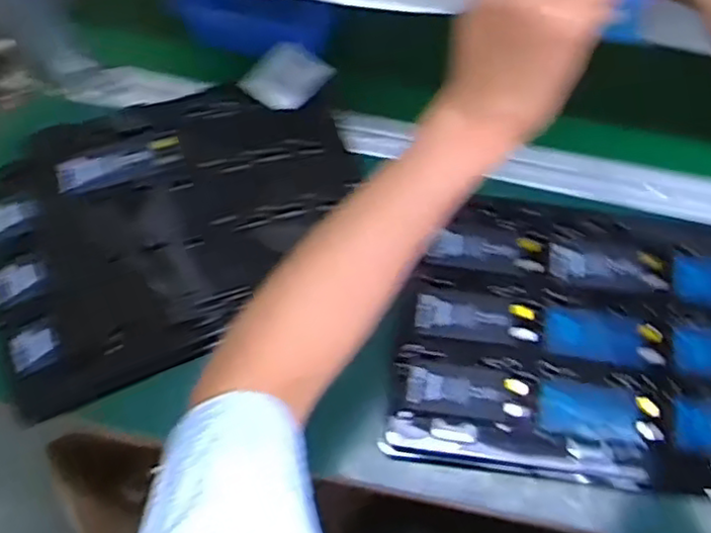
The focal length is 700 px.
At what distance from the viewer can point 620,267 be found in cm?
58.2

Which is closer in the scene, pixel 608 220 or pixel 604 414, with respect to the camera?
pixel 604 414

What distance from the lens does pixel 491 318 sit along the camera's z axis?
22.60 inches

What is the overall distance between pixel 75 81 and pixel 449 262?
0.390m

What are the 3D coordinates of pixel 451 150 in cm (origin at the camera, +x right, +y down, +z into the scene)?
(5.7, -6.8, 40.7)

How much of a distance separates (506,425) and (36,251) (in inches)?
16.69

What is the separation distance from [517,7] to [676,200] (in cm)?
34.2

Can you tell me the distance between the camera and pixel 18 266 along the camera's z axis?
63.0cm

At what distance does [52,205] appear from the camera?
2.117ft

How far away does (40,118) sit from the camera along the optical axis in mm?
719

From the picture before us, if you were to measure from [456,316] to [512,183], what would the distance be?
5.81 inches

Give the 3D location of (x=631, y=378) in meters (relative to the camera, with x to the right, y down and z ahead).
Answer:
(0.223, 0.091, 0.549)

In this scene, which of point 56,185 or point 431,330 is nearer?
point 431,330

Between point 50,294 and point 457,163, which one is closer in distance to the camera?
point 457,163

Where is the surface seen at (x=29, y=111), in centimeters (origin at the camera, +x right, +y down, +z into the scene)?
(-31.7, -15.2, 72.5)

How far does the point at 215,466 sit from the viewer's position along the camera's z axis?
364 millimetres

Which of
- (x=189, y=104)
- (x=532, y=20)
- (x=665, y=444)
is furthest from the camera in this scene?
(x=189, y=104)

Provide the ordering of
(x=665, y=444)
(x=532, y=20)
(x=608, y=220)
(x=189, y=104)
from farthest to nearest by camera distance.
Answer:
1. (x=189, y=104)
2. (x=608, y=220)
3. (x=665, y=444)
4. (x=532, y=20)

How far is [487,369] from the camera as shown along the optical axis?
22.10 inches

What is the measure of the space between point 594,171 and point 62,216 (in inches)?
19.27

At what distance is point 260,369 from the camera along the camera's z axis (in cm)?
41.3

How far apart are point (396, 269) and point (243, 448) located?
0.135 meters

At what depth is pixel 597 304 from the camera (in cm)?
57.2
